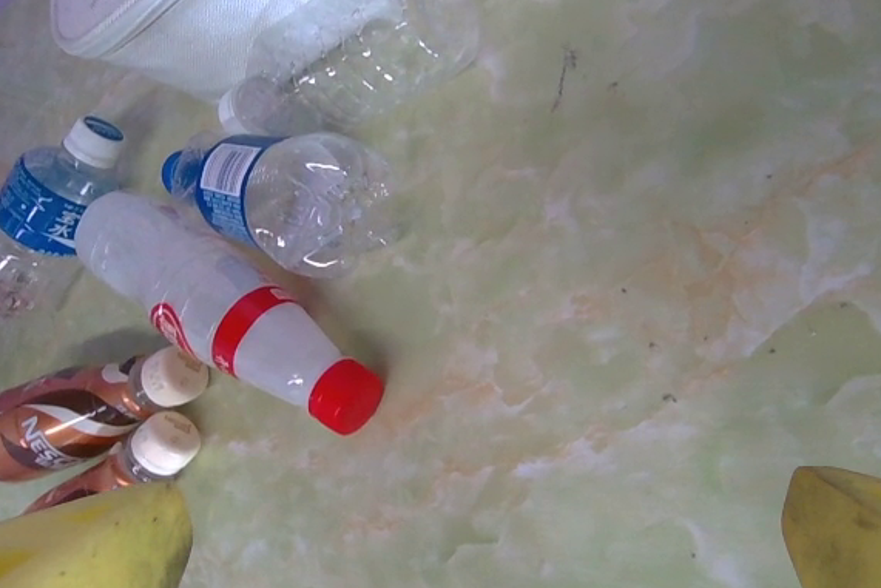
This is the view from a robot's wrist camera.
A robot computes the horizontal offset from the blue-labelled bottle at pixel (303, 198) to the blue-capped bottle at pixel (25, 229) in image pixels, with x increasing rightward. Is that offset positive or negative? Format: JSON -> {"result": "negative"}
Suppose the blue-labelled bottle at pixel (303, 198) is centered in the frame; which way should the camera turn to center the blue-capped bottle at pixel (25, 229) instead, left or right? Format: JSON -> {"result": "left"}
